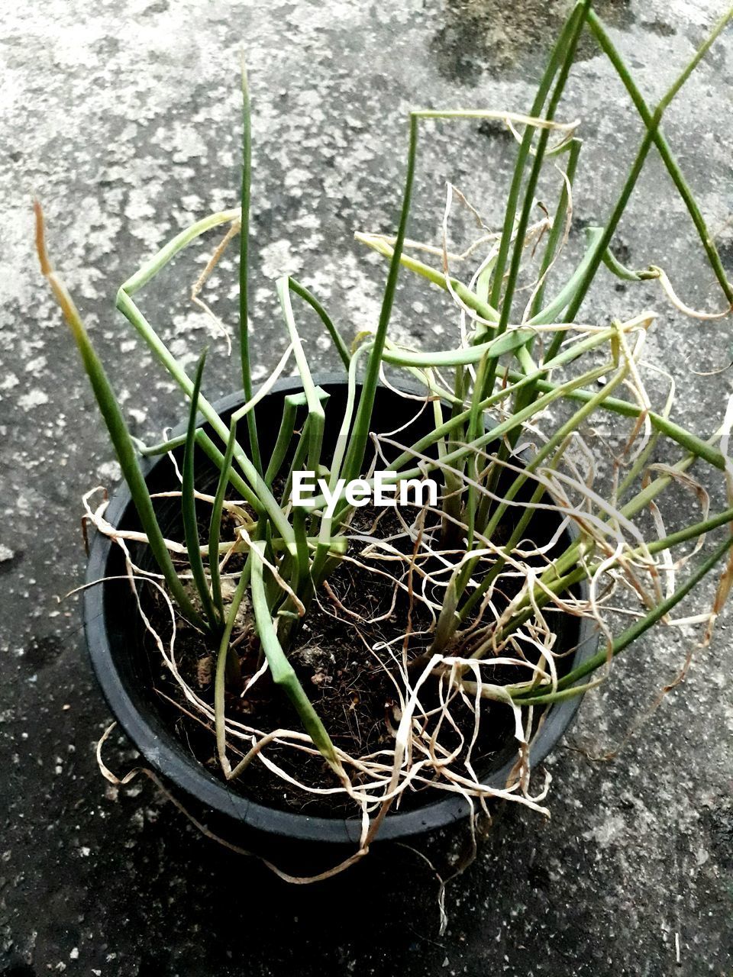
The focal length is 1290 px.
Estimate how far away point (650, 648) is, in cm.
71.5
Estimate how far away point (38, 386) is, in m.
0.768
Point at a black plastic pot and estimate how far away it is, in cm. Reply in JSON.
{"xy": [173, 754], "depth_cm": 52.7}
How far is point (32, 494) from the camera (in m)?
0.730
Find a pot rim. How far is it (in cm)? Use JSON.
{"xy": [215, 788], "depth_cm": 52.5}
